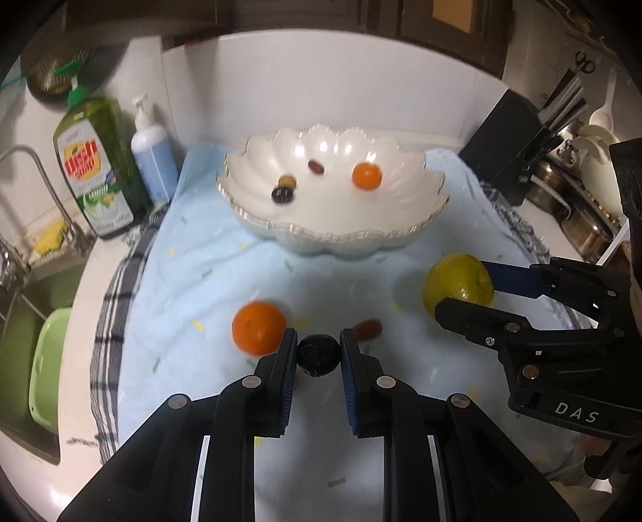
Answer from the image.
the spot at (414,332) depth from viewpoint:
21.4 centimetres.
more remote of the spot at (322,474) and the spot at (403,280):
The spot at (403,280).
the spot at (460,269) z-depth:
12.4 centimetres.
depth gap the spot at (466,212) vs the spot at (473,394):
16.8 centimetres.
